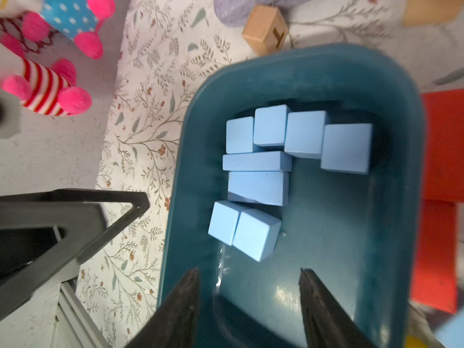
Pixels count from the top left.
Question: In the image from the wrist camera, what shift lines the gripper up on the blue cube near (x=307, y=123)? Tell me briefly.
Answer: Just 4.2 cm right and 5.1 cm up.

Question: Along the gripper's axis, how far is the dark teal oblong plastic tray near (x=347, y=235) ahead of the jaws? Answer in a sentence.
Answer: The dark teal oblong plastic tray is 5.6 cm ahead.

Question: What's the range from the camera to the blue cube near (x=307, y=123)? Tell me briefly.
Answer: Approximately 14.8 cm.

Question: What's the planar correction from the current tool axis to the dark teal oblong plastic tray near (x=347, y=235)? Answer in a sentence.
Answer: Aligning the claw with the dark teal oblong plastic tray near (x=347, y=235) in the tool frame takes 7.7 cm right and 2.5 cm down.

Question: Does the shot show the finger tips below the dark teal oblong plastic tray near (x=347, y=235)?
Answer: Yes.

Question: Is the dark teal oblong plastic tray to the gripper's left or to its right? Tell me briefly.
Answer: Right.

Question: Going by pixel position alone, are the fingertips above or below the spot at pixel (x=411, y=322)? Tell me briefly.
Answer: The fingertips appear above the spot at pixel (x=411, y=322) in the camera image.

